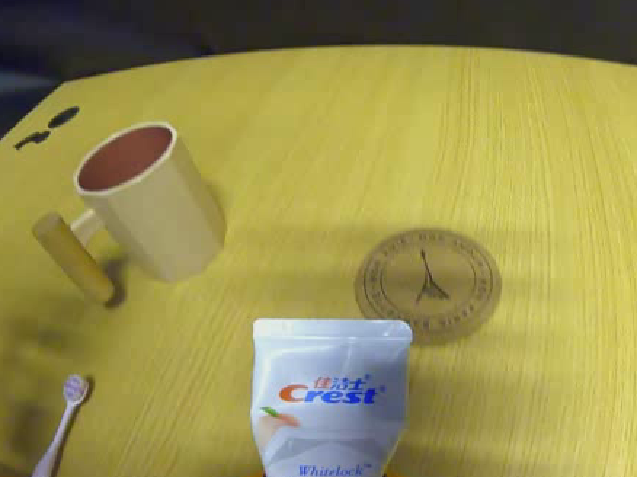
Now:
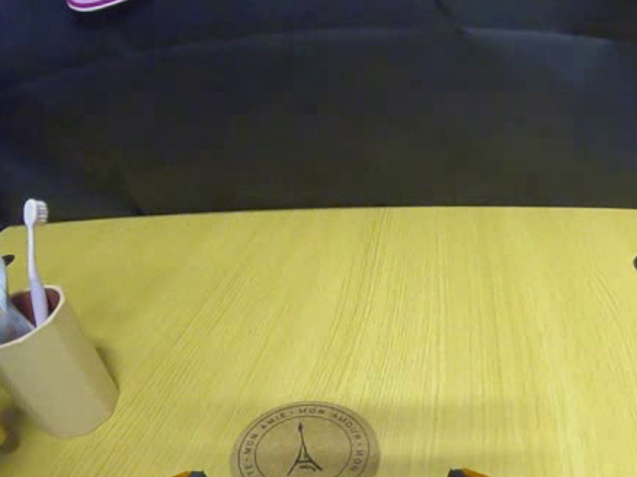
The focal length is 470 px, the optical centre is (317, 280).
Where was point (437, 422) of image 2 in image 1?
[550, 255]
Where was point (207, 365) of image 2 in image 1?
[319, 199]
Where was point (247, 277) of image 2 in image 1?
[345, 113]
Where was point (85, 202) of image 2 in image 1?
[153, 49]
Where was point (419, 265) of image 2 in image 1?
[517, 108]
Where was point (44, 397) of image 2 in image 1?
[158, 241]
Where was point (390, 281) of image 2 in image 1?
[491, 121]
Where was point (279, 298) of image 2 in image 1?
[383, 134]
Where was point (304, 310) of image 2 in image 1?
[410, 145]
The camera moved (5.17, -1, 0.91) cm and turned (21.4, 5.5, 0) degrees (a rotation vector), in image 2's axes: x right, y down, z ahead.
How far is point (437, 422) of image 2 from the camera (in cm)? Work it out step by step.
Same point in image 1: (550, 255)
Lens distortion: too large to triangulate
Depth: about 27.1 cm
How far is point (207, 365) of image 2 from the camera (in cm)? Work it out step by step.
Same point in image 1: (319, 199)
Lens distortion: too large to triangulate
Depth: about 35.0 cm
